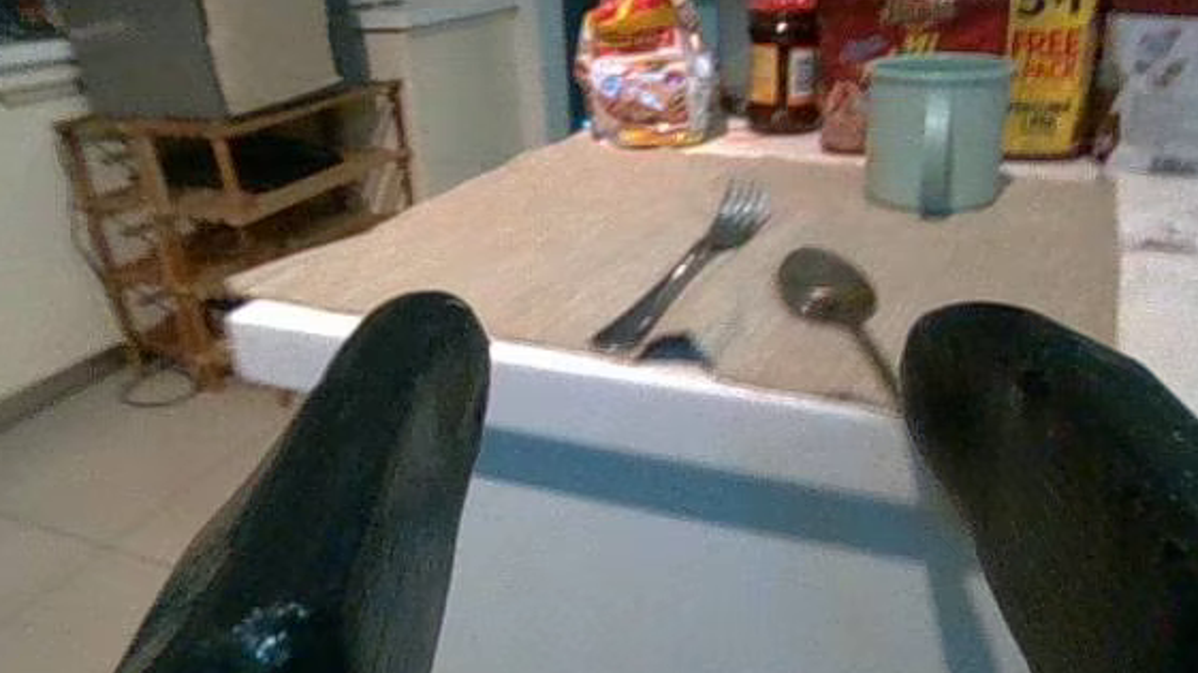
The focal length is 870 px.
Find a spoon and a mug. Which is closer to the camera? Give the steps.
Spoon: pixel (827, 287), depth ≈ 39.0 cm
Mug: pixel (940, 105), depth ≈ 47.3 cm
Depths: 39.0 < 47.3
Answer: spoon
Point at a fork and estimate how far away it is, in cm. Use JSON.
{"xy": [746, 208], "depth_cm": 48.9}
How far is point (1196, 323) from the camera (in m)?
0.359
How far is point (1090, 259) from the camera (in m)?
0.422
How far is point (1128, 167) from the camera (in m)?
0.557
